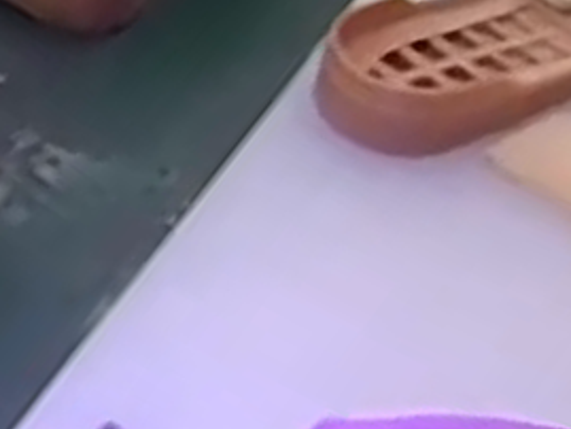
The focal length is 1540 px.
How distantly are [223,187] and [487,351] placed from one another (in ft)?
0.438

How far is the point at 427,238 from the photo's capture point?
67.1 cm

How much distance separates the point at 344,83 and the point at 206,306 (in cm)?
11.9

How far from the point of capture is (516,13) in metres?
0.775

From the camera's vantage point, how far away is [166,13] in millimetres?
854

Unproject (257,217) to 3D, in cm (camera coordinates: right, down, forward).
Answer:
(-1.2, 0.1, 65.9)

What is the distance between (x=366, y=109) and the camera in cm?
67.9

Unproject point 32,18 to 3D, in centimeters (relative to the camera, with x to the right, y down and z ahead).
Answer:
(-13.8, -10.8, 83.4)

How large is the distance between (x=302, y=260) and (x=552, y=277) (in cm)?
10.4

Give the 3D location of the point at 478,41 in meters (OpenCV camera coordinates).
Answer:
(0.092, -0.083, 0.748)

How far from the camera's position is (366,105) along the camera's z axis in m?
0.679

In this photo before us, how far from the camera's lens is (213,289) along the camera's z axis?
2.112ft

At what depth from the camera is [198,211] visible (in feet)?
2.147

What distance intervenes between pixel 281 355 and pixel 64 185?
146mm

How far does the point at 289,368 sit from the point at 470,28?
20.1 centimetres

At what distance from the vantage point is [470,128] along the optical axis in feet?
2.269

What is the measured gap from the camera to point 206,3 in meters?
0.876

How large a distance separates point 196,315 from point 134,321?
0.088 ft
